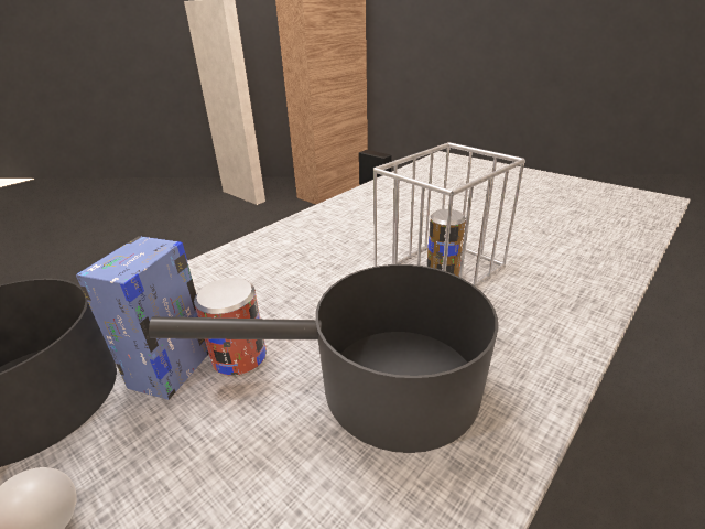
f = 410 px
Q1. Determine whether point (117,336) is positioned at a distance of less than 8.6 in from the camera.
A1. No.

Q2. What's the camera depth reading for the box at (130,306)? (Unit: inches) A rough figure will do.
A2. 17

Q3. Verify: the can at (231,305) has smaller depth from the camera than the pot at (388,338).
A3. Yes.

